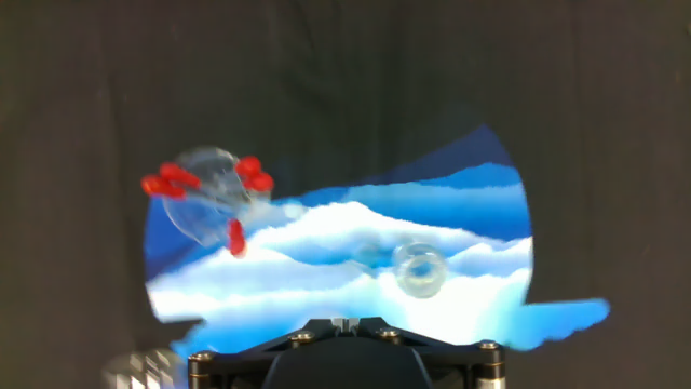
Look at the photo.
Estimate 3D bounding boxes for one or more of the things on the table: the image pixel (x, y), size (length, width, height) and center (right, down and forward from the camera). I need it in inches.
- clear plastic cup: [420, 270]; [1.9, 1.7, 1.8]; [2.6, 2.6, 17.2] in

